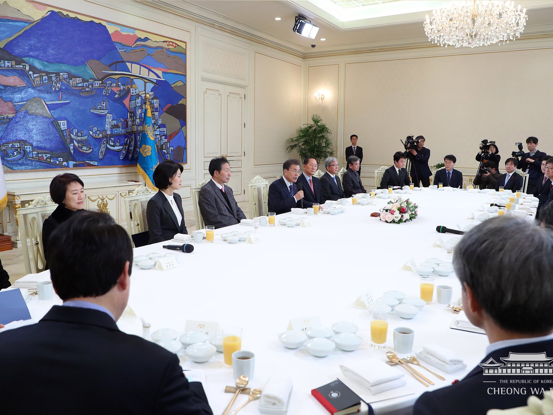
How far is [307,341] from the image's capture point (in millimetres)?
1554

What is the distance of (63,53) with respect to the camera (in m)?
5.73

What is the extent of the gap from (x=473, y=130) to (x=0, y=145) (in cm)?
895

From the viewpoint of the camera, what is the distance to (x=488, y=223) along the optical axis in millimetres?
1048

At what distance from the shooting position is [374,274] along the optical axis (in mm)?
2417

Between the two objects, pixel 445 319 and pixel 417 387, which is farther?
pixel 445 319

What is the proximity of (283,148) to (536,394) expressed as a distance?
10.1 m

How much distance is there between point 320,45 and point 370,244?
8641 millimetres

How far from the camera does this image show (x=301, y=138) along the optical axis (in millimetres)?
10947

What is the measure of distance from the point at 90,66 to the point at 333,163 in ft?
12.1

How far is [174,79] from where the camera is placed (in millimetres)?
7488

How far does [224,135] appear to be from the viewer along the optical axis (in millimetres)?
8918

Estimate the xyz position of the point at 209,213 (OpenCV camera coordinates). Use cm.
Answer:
(-66, 5, 428)

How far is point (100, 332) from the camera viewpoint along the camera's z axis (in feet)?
3.18

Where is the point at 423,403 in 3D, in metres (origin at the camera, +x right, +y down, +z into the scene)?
(0.31, 0.42, 0.96)

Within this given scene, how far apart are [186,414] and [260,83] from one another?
942 cm

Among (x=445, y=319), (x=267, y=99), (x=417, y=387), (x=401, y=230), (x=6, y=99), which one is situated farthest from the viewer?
(x=267, y=99)

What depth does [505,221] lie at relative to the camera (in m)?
1.02

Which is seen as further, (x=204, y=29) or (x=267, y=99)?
(x=267, y=99)

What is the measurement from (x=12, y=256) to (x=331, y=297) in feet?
14.7

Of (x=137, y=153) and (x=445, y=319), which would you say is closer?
(x=445, y=319)

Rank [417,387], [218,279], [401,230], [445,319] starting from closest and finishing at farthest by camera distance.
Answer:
[417,387] → [445,319] → [218,279] → [401,230]

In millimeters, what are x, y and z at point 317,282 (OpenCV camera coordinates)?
(209, 381, 2270)
